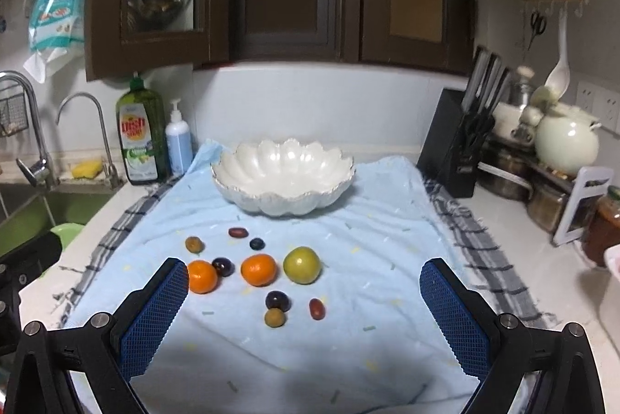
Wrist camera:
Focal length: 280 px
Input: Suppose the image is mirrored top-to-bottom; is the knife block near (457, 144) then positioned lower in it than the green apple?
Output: yes
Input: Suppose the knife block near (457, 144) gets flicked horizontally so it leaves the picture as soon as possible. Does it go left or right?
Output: right
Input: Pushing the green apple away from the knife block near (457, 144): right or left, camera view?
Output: left
